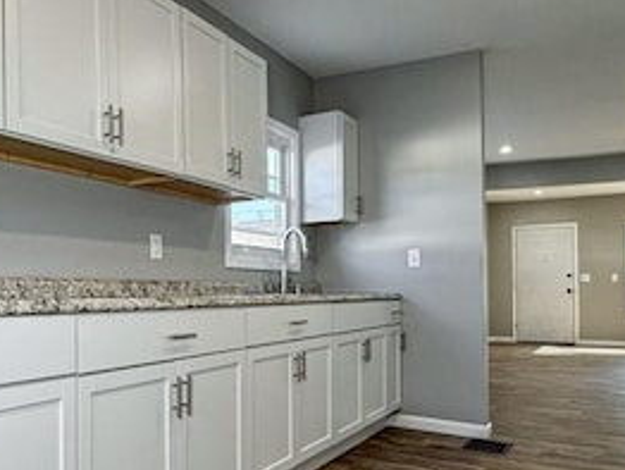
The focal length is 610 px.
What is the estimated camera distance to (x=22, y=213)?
6.95 feet

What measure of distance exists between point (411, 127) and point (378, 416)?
1.94 meters

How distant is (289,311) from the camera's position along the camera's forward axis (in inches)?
107

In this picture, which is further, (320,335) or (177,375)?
(320,335)

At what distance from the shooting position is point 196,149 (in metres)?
2.65

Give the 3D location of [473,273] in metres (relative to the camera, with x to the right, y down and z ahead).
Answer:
(0.98, 0.27, 4.07)

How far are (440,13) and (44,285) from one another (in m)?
2.67

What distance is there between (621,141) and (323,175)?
15.6ft

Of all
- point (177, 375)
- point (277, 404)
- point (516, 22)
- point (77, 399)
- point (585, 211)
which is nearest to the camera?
point (77, 399)

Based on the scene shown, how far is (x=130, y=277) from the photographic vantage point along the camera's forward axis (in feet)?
8.65

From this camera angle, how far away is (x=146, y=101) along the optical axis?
2.37 meters

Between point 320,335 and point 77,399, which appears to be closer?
point 77,399

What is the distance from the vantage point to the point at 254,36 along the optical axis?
152 inches

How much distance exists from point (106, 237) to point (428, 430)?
2.62m

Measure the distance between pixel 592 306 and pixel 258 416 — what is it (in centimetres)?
886

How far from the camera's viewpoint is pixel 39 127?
1876 mm

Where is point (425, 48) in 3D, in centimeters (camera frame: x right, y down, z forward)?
(68, -117, 421)

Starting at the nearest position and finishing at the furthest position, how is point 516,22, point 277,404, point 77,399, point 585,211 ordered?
point 77,399 → point 277,404 → point 516,22 → point 585,211

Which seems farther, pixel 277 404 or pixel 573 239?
pixel 573 239

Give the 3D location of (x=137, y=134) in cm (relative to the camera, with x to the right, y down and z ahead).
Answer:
(-68, -37, 231)

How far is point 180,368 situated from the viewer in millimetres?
1981

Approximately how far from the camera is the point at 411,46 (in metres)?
4.15

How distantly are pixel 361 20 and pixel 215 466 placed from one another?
8.70 feet
